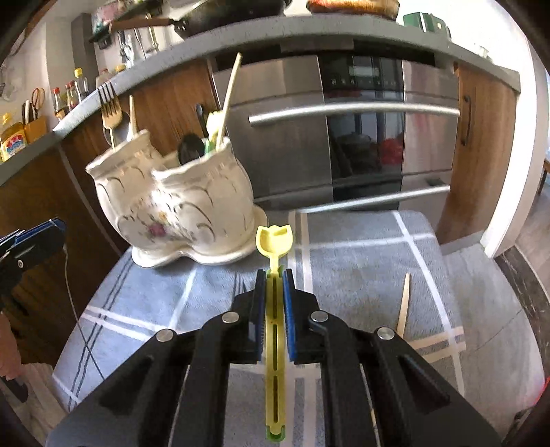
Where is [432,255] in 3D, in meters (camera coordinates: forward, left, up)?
(0.173, -0.167, -0.032)

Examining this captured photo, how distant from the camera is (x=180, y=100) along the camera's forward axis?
13.19 inches

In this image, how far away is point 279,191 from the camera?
47.8 centimetres

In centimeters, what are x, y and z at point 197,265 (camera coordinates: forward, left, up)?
(23.3, 8.7, -4.7)

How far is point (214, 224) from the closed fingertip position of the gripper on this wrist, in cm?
8.1

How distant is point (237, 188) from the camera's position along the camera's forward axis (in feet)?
0.60

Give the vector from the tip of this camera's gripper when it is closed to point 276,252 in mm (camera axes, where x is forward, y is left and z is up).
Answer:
(7, -1, 19)

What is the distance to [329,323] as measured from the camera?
0.241ft

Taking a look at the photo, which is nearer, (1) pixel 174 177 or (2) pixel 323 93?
(1) pixel 174 177

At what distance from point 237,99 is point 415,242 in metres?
0.37

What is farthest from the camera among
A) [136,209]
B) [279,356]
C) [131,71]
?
[131,71]

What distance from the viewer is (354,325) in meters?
0.15

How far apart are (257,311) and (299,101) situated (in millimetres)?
390

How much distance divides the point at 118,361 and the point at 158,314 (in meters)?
0.08

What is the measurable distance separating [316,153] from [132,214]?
1.205 ft

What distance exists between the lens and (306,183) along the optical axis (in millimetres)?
467

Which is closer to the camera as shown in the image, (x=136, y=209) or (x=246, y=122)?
(x=136, y=209)

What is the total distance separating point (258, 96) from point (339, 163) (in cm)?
22.6

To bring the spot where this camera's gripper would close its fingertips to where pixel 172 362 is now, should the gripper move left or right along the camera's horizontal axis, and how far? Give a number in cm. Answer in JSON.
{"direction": "left", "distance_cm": 3.6}

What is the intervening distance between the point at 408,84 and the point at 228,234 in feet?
1.58

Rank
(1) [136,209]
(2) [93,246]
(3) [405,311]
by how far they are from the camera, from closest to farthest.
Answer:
(3) [405,311] < (1) [136,209] < (2) [93,246]

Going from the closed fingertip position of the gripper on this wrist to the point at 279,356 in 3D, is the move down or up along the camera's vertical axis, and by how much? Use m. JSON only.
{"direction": "down", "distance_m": 0.027}

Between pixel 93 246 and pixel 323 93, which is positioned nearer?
pixel 323 93

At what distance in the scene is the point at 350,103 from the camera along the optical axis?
322 mm

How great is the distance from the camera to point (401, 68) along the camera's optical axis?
0.964 feet

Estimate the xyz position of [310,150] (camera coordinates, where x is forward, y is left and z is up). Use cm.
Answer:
(41.9, -8.0, 15.8)

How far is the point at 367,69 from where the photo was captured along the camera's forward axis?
306 millimetres
